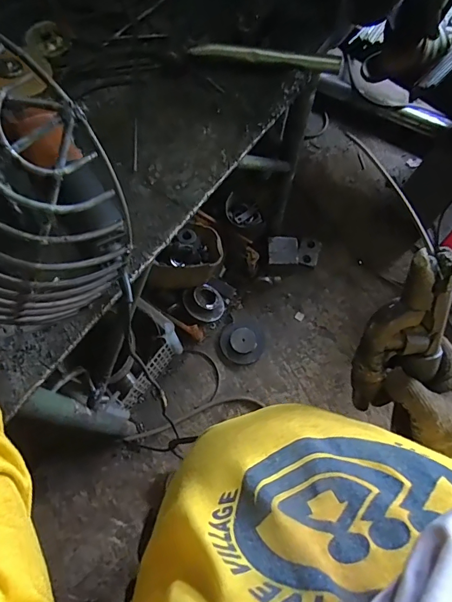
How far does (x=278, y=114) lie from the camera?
0.57m

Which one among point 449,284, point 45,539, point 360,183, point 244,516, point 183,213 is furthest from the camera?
point 360,183

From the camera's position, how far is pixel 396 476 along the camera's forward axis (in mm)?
260

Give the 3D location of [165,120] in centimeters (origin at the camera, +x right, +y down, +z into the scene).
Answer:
(-8.3, -25.0, 57.5)

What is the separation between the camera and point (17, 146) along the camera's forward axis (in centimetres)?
25.3

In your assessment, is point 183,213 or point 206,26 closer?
point 183,213

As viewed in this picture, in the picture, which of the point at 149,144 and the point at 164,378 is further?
the point at 164,378

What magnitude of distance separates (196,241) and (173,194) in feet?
2.45

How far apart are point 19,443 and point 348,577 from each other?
1229 mm

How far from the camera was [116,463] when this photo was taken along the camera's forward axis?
1266 mm

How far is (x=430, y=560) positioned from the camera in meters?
0.15

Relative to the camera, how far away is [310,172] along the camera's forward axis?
5.035ft

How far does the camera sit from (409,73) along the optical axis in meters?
1.22

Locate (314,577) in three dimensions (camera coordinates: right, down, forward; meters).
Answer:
(0.040, 0.125, 0.188)

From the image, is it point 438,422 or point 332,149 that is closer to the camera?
point 438,422

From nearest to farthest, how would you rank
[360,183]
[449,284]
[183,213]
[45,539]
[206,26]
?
[449,284], [183,213], [206,26], [45,539], [360,183]

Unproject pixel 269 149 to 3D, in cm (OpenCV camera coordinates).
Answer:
(10.6, -36.9, 101.6)

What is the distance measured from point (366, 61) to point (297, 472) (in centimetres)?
132.8

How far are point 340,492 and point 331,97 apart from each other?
1.65m

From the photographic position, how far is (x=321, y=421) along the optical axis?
346mm

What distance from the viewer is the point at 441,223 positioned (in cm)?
150.4

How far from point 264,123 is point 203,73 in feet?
0.41

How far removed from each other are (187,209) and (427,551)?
442 millimetres
